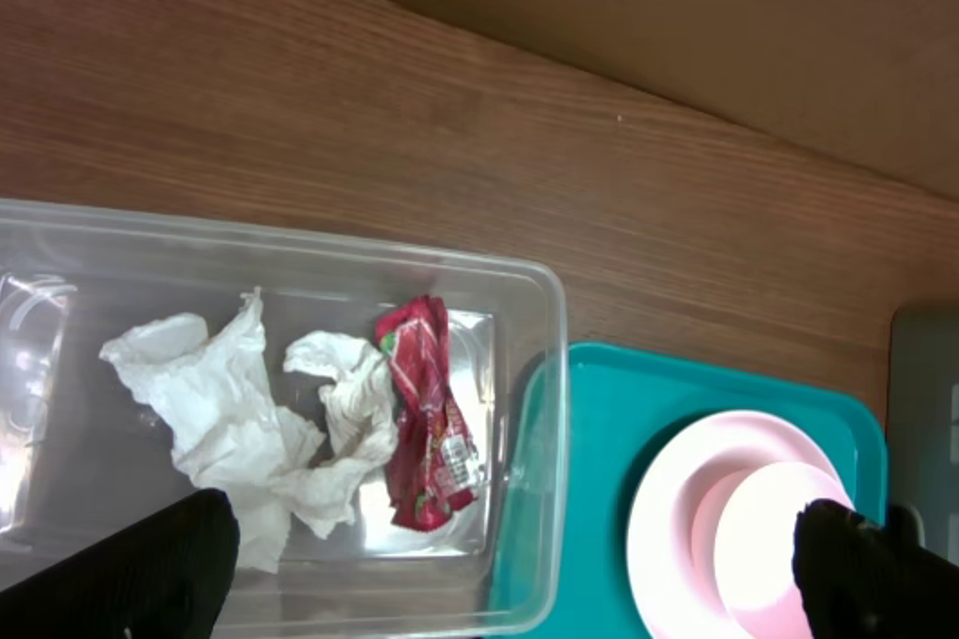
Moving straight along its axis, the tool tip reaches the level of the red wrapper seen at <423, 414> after 21.9 cm.
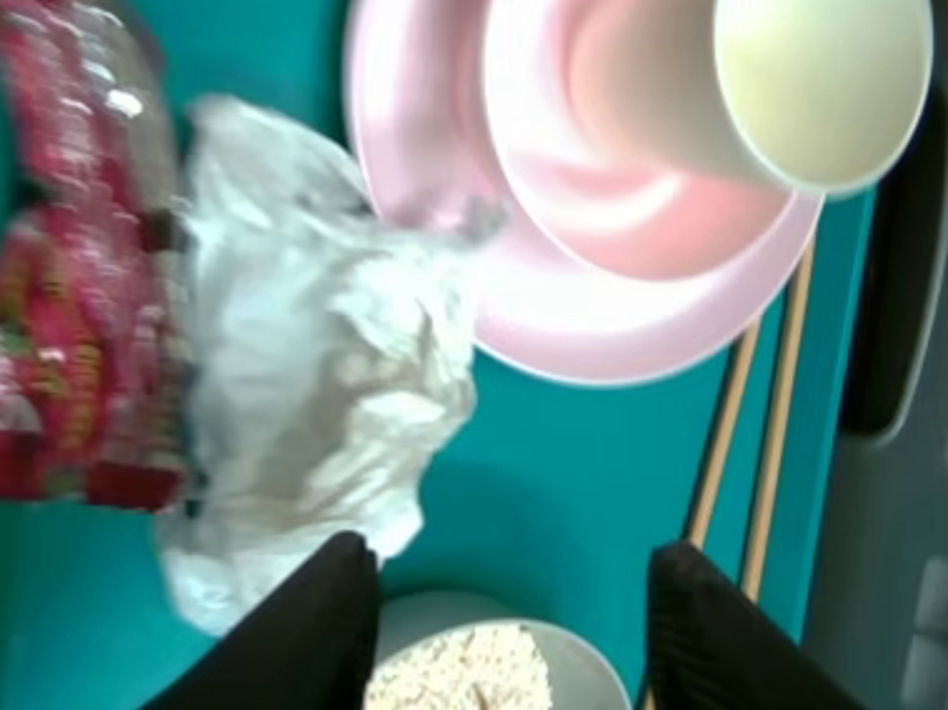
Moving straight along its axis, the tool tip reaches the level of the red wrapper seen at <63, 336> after 9.9 cm.
